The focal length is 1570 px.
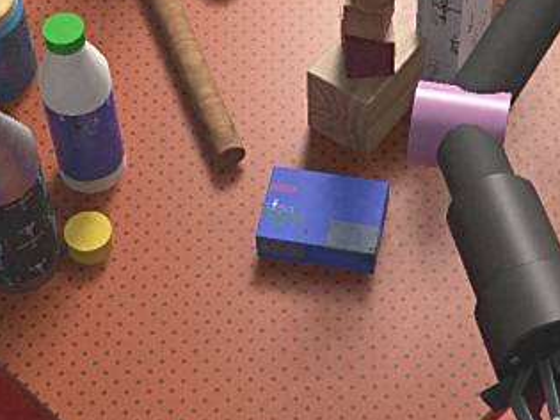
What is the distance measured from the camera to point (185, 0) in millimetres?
1376

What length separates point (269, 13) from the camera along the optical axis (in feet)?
4.48

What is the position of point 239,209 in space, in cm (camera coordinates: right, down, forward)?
(-3.2, -0.1, 124.6)

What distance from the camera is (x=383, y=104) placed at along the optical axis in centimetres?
124.0

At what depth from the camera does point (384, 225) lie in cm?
123.3

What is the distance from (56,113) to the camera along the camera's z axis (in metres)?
1.18

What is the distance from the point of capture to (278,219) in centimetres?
120.5

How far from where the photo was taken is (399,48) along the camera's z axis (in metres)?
1.24

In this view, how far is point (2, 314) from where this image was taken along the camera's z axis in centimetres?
119.8

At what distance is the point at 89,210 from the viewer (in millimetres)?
1250
